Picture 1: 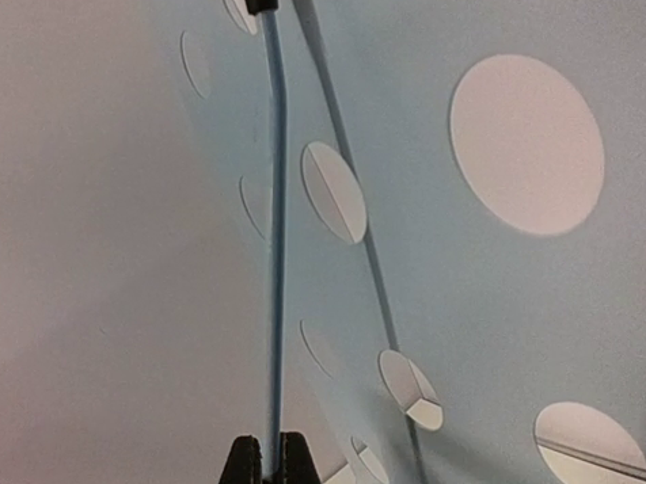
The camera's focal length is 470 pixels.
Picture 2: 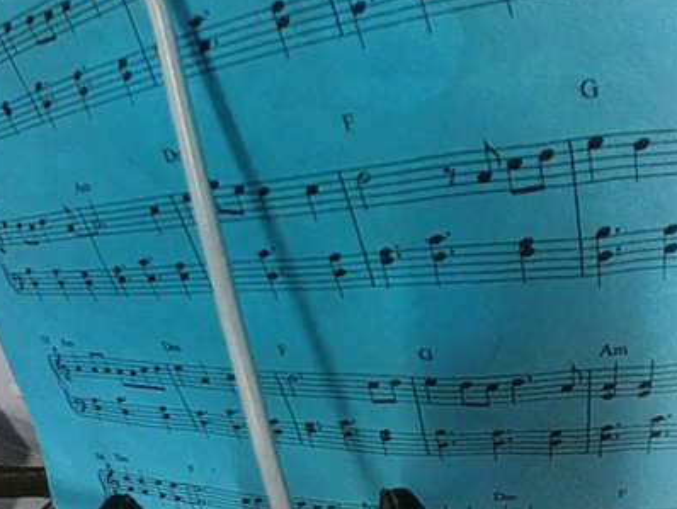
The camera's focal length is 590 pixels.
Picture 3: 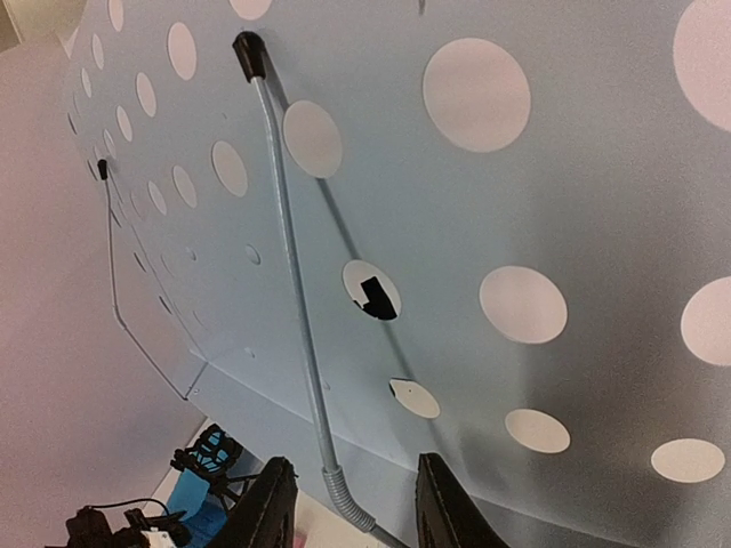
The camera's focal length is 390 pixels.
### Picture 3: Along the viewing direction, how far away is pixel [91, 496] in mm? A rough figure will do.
The z-distance from the camera to pixel [91, 496] is 615 mm.

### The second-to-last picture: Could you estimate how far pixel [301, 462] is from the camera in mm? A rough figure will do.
The photo places pixel [301, 462] at a depth of 131 mm.

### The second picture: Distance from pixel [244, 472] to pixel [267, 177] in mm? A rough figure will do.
The segment joining pixel [267, 177] and pixel [244, 472] has a length of 83 mm.

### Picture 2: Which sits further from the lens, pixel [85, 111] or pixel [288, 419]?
Measured from the camera, the farther of pixel [288, 419] and pixel [85, 111] is pixel [288, 419].

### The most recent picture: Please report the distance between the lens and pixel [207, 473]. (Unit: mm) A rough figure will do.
Pixel [207, 473] has a depth from the camera of 522 mm.

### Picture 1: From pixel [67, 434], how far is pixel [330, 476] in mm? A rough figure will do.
From pixel [67, 434] to pixel [330, 476] it is 446 mm.

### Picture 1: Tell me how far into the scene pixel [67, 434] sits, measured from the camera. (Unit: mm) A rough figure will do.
The distance from the camera to pixel [67, 434] is 538 mm.

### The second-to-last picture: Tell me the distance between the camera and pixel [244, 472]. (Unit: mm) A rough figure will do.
Pixel [244, 472] sits 142 mm from the camera.

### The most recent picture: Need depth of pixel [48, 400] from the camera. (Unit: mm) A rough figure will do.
From the look of it, pixel [48, 400] is 573 mm from the camera.

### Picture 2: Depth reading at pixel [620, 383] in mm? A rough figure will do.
Pixel [620, 383] sits 95 mm from the camera.

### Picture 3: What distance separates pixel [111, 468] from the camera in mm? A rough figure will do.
The distance between the camera and pixel [111, 468] comes out to 666 mm.

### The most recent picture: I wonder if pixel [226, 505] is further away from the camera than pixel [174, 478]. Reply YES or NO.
NO.

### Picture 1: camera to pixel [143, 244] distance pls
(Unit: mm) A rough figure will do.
Pixel [143, 244] is at a depth of 591 mm.

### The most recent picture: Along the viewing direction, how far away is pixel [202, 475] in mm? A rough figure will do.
Seen from the camera, pixel [202, 475] lies at a depth of 539 mm.

